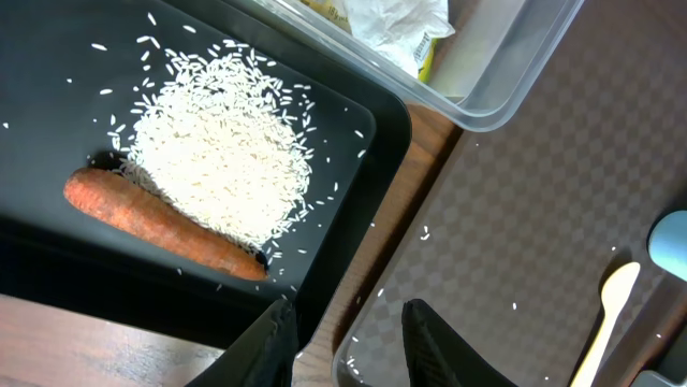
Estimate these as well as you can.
how far from the black tray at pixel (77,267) are the gripper tips right now
[cm] Roughly is fine. -> 21 centimeters
Looking at the gripper, is the carrot stick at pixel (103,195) off to its left or its right? -> left
How far must the end effector move forward until its tips are level with the carrot stick in cm? Roughly is fine. -> 10 centimeters
